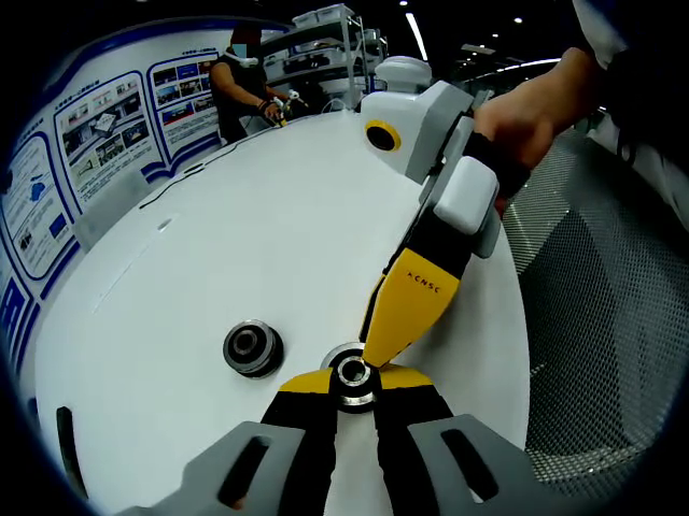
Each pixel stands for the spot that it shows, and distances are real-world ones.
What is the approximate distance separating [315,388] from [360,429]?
0.057 meters

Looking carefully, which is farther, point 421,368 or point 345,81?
point 345,81

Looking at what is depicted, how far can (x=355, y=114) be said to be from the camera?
3.613 ft

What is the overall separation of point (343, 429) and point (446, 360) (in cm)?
8.1

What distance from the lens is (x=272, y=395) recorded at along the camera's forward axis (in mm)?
131

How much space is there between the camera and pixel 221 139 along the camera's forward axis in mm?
1963

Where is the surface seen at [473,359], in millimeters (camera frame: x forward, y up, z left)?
(132, -67, -86)

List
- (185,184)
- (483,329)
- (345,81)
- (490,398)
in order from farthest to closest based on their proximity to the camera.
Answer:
1. (345,81)
2. (185,184)
3. (483,329)
4. (490,398)

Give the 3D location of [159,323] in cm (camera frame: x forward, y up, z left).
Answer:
(18.1, -6.6, 21.1)

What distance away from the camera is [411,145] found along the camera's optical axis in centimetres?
13.2

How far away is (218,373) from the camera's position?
0.142 m

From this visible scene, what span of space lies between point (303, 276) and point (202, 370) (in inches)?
4.98

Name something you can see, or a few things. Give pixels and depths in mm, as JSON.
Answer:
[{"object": "small silver metal wheel", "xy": [352, 371], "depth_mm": 127}]

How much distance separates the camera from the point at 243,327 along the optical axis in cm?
15.2

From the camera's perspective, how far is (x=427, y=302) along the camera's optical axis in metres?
0.085

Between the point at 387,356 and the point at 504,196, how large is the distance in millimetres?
135

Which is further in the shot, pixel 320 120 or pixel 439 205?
pixel 320 120

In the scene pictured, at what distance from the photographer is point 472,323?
153 mm
